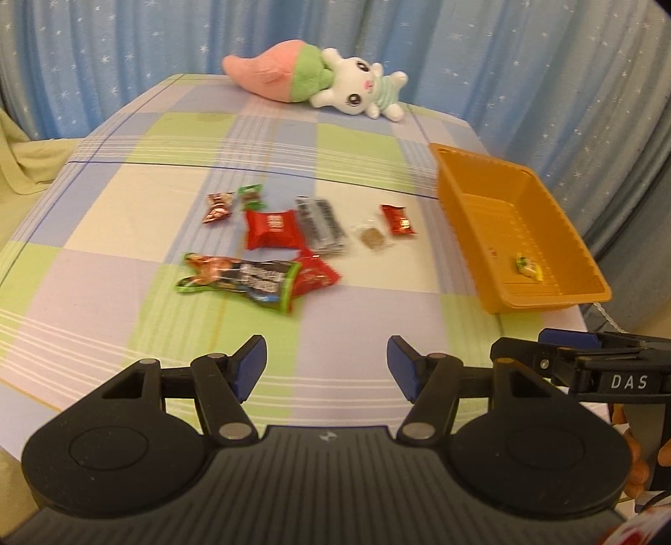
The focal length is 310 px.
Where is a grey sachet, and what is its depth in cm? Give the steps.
Location: (322, 227)
Endpoints: (303, 233), (335, 217)
Size in the image = sqrt((335 - 303)**2 + (233 - 217)**2) = 36 px
Actual size ~ 4.1 cm
Depth = focal length * actual size / size in the image = 310 * 4.1 / 36 = 35.3 cm
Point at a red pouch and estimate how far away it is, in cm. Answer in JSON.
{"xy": [315, 277], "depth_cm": 28.6}
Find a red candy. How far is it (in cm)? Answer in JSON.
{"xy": [397, 220], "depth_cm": 37.1}
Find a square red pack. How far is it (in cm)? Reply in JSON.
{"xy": [271, 229], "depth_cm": 31.3}
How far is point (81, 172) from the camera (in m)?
0.36
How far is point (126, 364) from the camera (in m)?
0.22
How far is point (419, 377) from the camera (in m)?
0.10
